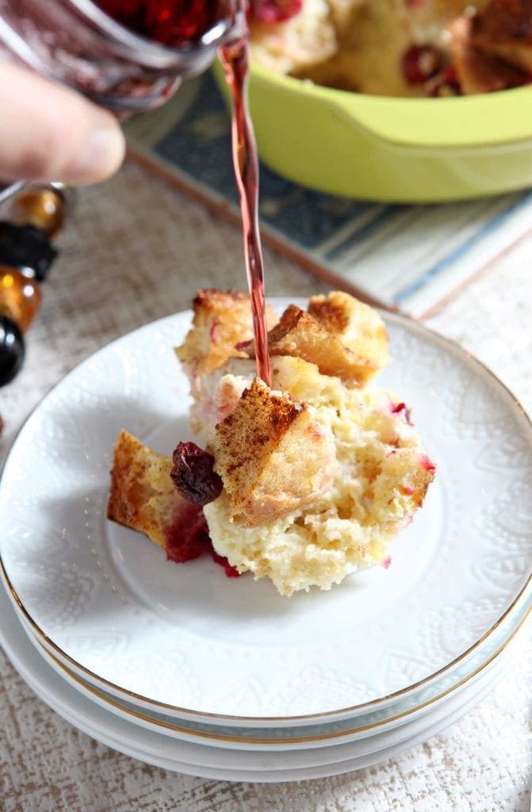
Query: between the surface at x=402, y=359 and the toasted bread cube at x=271, y=454 which is further from camera
Result: The surface at x=402, y=359 is the farther one.
Query: Based on this photo, what's the distance between the dried cranberry at x=195, y=474 and the toasted bread cube at x=271, y=454 in mm? No need to be exact.
Result: Somewhere around 22 mm.
Query: At what distance from the camera does the dried cranberry at x=195, y=474 appear in mm? No need to be exact.
Result: Maybe 388 mm.
Query: Let me know the depth of the surface at x=24, y=454. Use mm. No need to be exact.
Result: 436 mm from the camera.
Query: From the viewpoint of this shot, is the surface at x=473, y=239 under 400 mm away? (Y/N)
Result: N.
Query: distance from camera to the surface at x=228, y=354 in mm? No need to be exact.
Result: Depth: 425 mm.
Query: Give me the direct distance from the surface at x=228, y=354 to the surface at x=402, y=359. Use mm. No need to be exact.
Result: Estimated: 66 mm.
